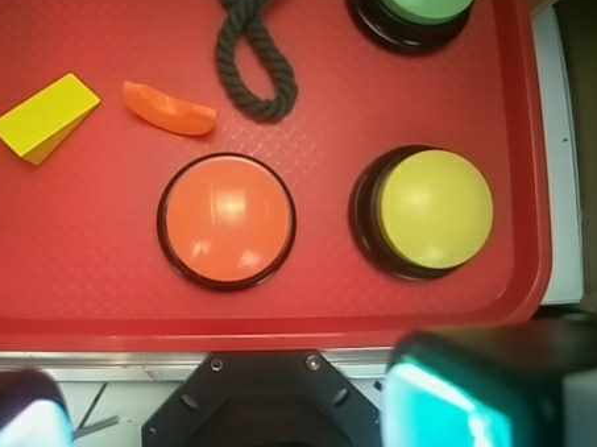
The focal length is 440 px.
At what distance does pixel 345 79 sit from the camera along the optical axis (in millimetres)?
303

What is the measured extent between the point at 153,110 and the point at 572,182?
0.301 m

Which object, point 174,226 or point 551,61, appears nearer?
point 174,226

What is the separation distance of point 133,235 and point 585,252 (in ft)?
1.052

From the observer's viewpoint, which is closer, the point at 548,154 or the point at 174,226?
the point at 174,226

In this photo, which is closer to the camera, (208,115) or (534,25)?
(208,115)

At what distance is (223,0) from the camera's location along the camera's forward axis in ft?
0.946

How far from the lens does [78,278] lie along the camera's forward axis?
0.260 meters

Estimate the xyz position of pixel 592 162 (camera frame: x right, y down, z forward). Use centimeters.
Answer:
(21.1, -4.4, 32.9)

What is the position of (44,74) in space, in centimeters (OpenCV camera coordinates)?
(-16.8, -10.1, 26.9)

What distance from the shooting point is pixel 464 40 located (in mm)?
321

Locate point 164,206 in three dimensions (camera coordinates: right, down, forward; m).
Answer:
(-0.078, -0.010, 0.250)

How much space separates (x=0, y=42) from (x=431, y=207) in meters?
0.301

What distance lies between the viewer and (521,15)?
0.321m

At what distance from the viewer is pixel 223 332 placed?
0.863ft

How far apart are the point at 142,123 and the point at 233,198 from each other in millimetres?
90

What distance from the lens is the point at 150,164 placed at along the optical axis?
0.275 metres

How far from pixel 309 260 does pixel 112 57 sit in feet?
0.618

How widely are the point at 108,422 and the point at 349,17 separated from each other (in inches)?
12.42

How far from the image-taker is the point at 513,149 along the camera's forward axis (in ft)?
1.042

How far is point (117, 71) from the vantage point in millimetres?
278
